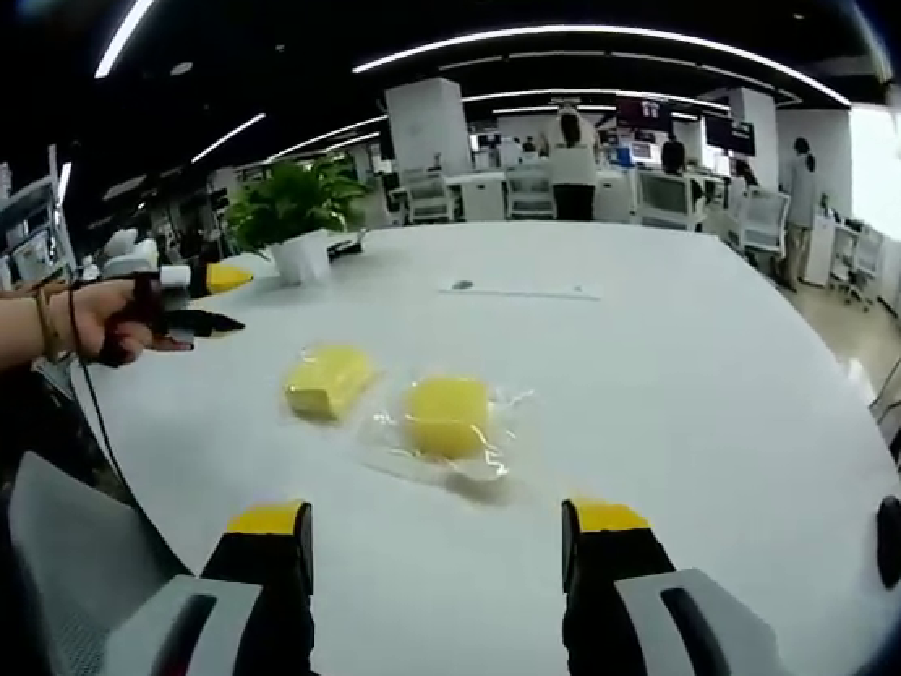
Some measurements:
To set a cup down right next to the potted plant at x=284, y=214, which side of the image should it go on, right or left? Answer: left
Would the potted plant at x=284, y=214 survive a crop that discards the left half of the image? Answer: no
